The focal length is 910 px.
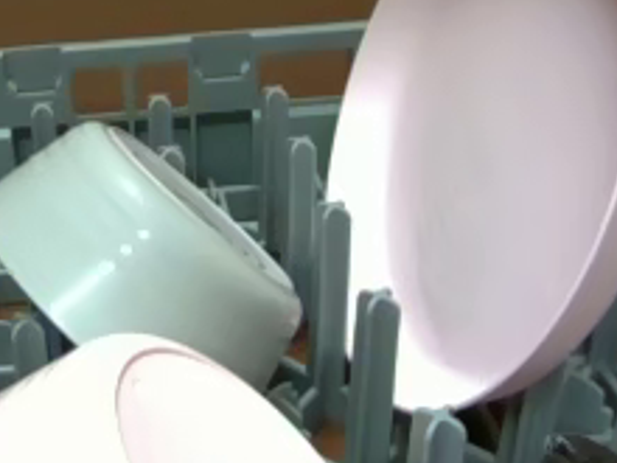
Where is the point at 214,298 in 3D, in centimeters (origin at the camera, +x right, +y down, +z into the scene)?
(-2.8, 1.9, 26.7)

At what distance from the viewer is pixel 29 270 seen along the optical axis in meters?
0.258

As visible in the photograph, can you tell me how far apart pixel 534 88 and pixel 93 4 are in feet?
1.098

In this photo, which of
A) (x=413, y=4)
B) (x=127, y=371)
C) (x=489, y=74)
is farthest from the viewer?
(x=413, y=4)

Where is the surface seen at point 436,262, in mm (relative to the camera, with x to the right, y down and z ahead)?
(43, 10, 350)

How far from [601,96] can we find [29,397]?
0.615 ft

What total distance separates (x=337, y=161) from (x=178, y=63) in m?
0.107

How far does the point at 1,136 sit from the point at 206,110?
4.08 inches

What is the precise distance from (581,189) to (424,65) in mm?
107

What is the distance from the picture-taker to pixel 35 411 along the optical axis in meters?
0.187

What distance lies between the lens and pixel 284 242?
442 millimetres

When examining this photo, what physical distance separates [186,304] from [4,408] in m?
0.076

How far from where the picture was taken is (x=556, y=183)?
0.988 feet

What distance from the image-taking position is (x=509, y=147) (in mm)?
327

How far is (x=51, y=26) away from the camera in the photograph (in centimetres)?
56.7

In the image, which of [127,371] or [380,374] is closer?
[127,371]

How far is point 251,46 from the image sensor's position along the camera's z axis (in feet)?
1.473

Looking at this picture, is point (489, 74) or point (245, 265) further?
point (489, 74)

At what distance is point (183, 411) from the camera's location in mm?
209

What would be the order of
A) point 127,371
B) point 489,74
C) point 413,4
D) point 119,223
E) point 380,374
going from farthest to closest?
point 413,4 → point 489,74 → point 380,374 → point 119,223 → point 127,371

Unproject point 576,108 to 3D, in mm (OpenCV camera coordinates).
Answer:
(78, -38, 298)

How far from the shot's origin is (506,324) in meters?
0.300

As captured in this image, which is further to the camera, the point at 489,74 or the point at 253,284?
the point at 489,74
